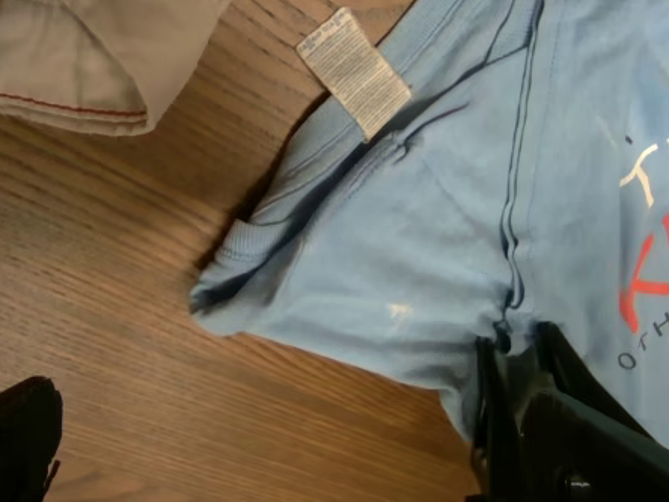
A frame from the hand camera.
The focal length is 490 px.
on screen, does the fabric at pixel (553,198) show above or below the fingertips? above
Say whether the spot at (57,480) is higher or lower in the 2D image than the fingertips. lower
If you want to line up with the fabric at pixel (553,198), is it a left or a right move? right
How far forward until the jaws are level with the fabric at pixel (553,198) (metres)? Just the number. 0.155
